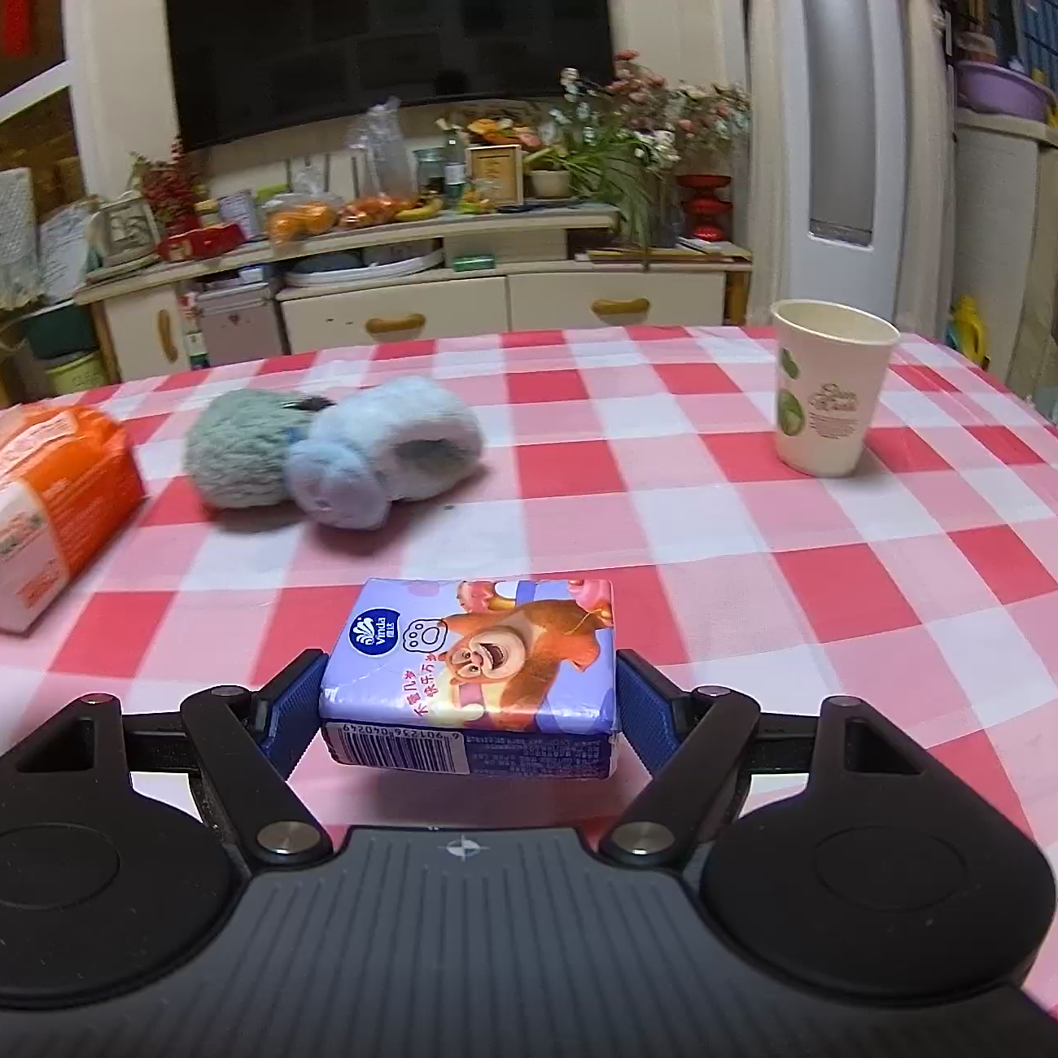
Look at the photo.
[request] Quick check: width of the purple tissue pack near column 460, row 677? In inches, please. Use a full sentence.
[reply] A gripper closing on the purple tissue pack near column 460, row 677 needs an opening of about 2.3in.
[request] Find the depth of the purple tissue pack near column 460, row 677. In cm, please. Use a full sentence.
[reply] The distance from the camera to the purple tissue pack near column 460, row 677 is 11.8cm.
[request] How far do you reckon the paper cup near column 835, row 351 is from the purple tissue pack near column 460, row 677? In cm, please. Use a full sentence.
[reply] Measured in 3D, the distance from the paper cup near column 835, row 351 to the purple tissue pack near column 460, row 677 is 23.4cm.
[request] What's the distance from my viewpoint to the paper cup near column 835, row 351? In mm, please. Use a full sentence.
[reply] The paper cup near column 835, row 351 sits 239mm from the camera.
